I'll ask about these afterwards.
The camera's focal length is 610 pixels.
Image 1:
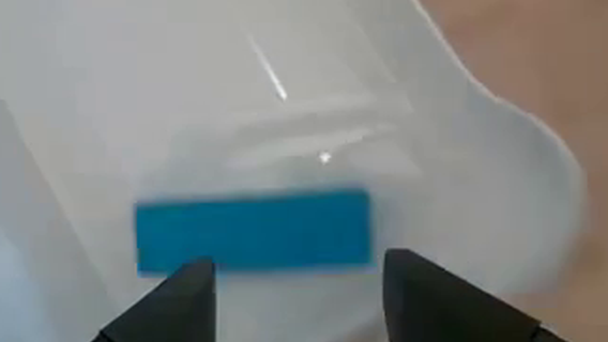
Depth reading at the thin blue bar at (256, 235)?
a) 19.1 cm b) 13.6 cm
a
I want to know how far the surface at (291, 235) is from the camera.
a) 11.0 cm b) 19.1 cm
b
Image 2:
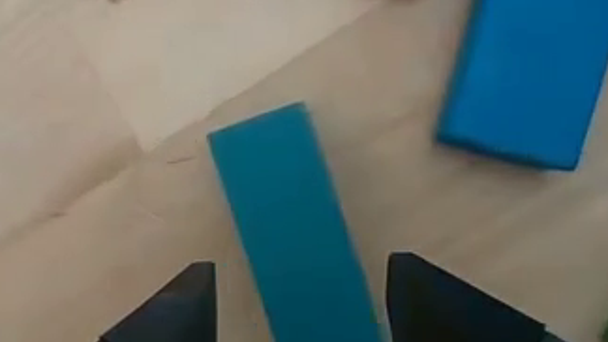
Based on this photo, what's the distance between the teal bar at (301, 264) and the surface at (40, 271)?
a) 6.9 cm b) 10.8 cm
a
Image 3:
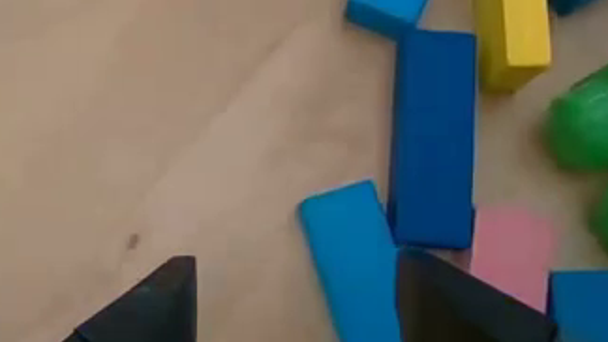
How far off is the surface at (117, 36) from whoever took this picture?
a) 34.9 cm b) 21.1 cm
b
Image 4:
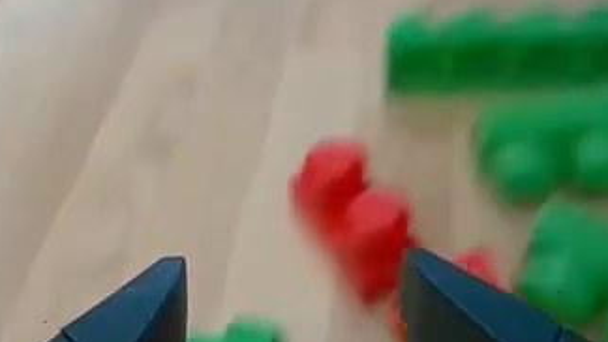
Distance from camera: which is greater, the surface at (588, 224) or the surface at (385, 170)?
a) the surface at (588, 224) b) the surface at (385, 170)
b
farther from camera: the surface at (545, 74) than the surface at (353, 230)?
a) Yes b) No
a
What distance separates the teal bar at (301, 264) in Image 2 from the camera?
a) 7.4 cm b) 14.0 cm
b
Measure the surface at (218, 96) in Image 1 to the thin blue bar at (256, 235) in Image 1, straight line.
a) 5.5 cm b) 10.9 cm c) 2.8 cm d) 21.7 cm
a
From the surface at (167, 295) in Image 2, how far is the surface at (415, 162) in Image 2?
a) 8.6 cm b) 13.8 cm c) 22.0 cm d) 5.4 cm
a
